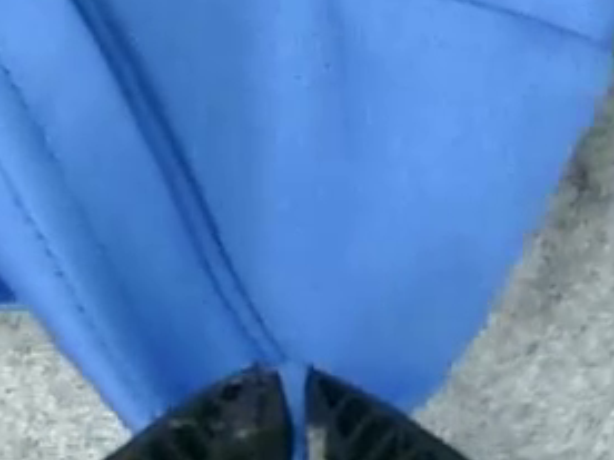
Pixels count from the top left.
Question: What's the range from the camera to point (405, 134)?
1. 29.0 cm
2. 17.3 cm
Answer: 2. 17.3 cm

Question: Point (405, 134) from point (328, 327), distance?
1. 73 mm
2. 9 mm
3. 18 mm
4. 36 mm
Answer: 4. 36 mm

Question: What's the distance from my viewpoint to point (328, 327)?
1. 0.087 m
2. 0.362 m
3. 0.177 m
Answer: 3. 0.177 m

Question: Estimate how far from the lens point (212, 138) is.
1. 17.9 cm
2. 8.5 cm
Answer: 1. 17.9 cm

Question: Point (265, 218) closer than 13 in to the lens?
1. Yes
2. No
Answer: 1. Yes

